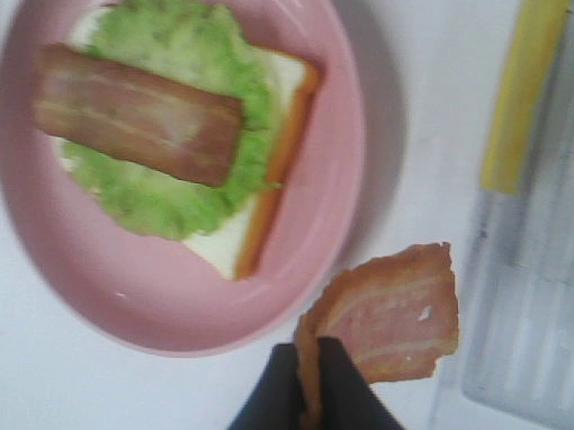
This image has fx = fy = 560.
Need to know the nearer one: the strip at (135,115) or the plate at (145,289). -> Should be the strip.
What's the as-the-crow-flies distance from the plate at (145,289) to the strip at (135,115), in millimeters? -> Just about 93mm.
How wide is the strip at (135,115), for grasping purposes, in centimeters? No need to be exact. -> Around 4cm across.
